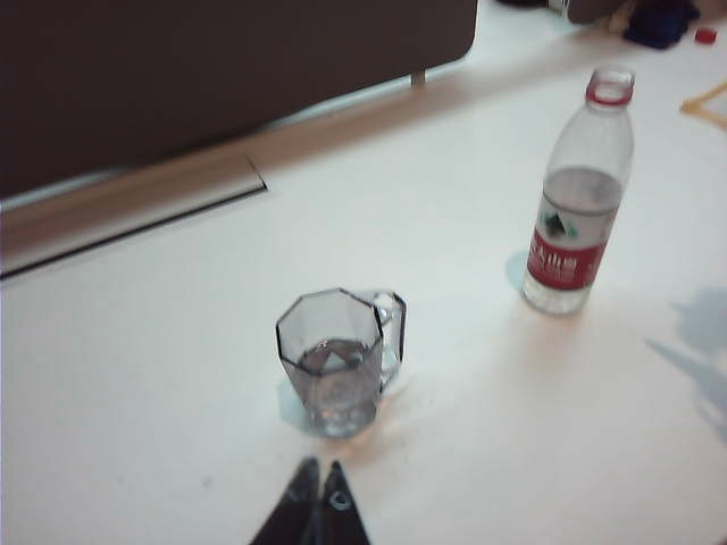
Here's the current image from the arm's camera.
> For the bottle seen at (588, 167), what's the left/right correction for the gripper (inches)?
Right 6.8 in
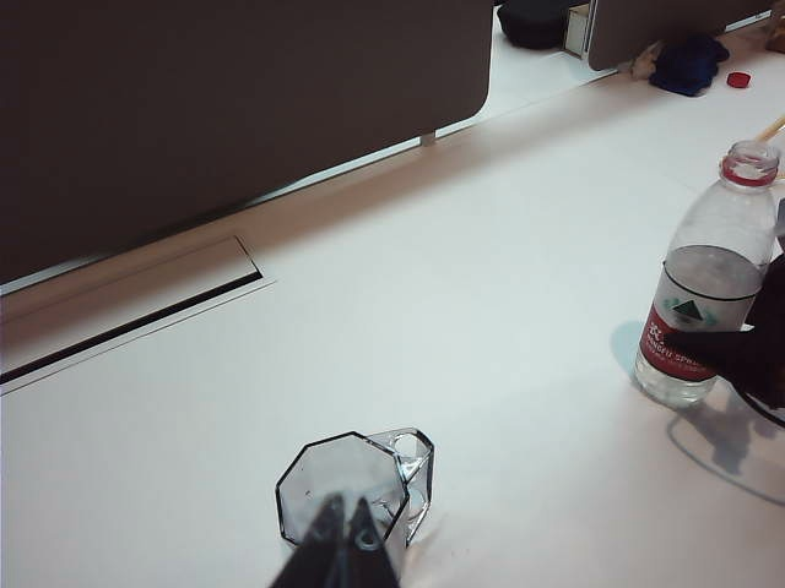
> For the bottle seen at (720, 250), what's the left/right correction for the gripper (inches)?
Right 8.5 in
